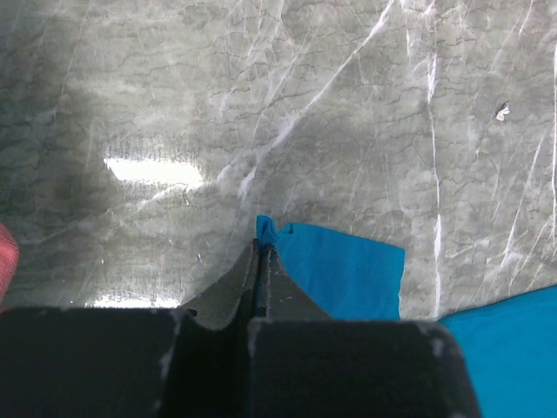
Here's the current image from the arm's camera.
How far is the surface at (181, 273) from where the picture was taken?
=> approx. 219 millimetres
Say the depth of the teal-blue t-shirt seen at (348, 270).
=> approx. 233 millimetres
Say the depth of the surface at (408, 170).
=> approx. 235 millimetres
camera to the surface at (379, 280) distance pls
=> approx. 238 millimetres
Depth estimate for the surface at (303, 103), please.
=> approx. 218 millimetres
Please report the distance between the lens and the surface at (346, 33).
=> approx. 217 millimetres
